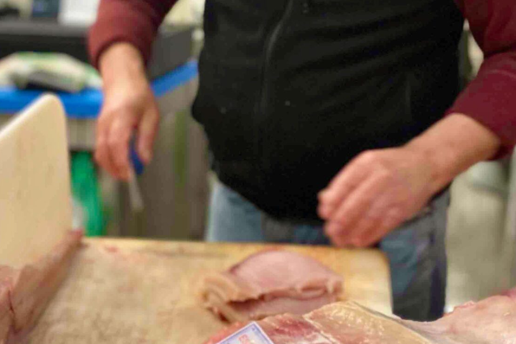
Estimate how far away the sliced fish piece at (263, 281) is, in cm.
146.8
